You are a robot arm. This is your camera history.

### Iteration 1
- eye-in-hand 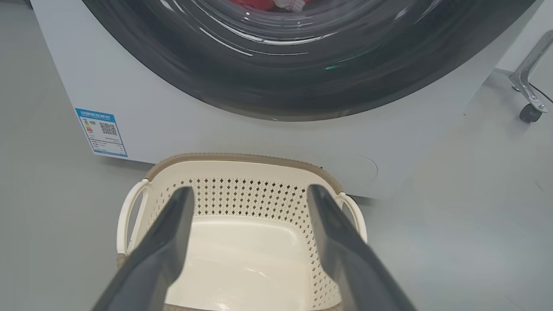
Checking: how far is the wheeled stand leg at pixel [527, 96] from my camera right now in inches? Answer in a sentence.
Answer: The wheeled stand leg at pixel [527, 96] sits about 36.1 inches away.
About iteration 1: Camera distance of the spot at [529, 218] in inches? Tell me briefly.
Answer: 26.7 inches, roughly.
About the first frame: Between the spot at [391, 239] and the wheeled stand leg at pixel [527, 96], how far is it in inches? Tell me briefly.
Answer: About 28.6 inches apart.

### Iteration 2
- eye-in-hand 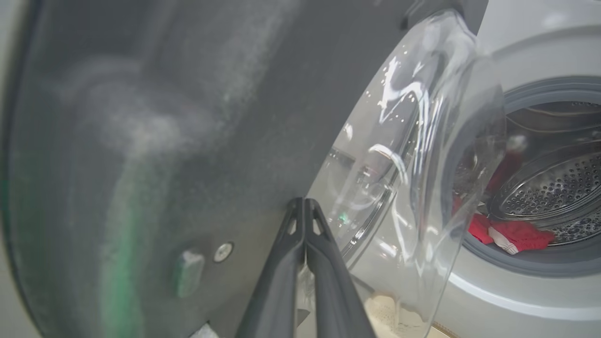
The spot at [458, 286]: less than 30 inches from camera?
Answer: Yes
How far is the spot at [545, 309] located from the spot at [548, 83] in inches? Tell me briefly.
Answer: 14.9 inches or so.

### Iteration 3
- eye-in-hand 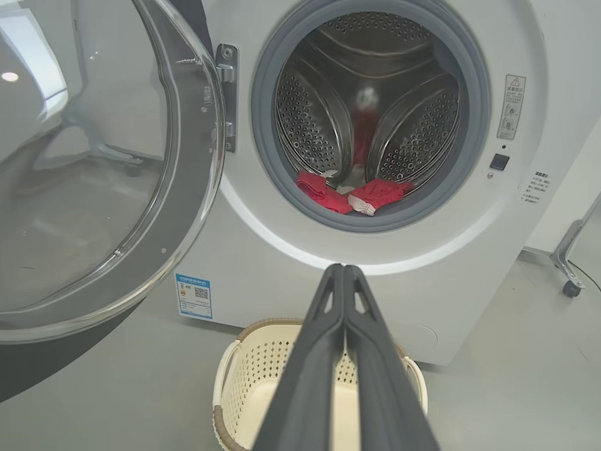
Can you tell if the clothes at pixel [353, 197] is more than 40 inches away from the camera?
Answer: No
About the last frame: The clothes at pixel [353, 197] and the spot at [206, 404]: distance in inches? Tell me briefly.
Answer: Somewhere around 15.8 inches.
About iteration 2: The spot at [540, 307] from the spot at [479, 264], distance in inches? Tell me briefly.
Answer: Estimated: 4.6 inches.
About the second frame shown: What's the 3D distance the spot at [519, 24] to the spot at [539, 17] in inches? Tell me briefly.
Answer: Around 0.8 inches, point to point.
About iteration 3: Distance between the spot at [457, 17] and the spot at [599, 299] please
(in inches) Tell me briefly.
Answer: Roughly 44.6 inches.
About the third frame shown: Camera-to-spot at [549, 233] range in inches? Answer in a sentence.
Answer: The depth is 38.3 inches.
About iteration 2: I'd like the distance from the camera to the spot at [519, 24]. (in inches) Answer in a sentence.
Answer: I'd say 10.6 inches.
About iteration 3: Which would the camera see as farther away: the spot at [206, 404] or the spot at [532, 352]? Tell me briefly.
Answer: the spot at [532, 352]
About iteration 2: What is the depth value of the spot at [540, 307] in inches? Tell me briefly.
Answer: Close to 14.9 inches.
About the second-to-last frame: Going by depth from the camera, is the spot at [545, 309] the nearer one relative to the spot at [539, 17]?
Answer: No
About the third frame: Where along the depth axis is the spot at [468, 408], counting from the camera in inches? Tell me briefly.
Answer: 22.5 inches, roughly.
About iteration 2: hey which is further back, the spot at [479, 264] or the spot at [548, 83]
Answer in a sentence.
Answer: The spot at [479, 264] is further away.
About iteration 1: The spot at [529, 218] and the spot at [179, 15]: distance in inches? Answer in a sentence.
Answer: I get 32.4 inches.
